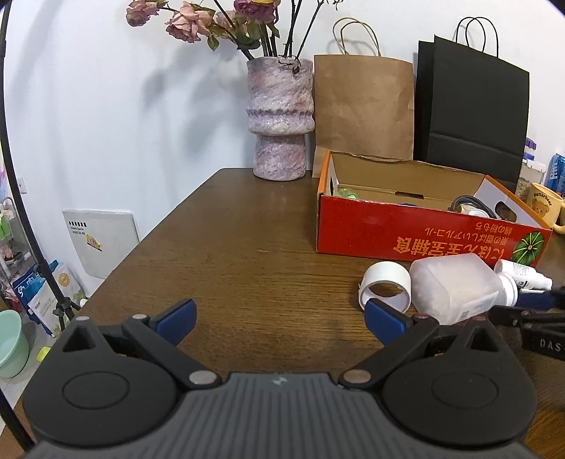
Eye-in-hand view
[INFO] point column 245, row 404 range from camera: 49mm
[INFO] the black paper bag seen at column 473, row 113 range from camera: 369mm
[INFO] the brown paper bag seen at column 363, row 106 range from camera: 454mm
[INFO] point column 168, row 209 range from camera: 726mm
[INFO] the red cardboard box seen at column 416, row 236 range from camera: 258mm
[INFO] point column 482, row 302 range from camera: 172mm
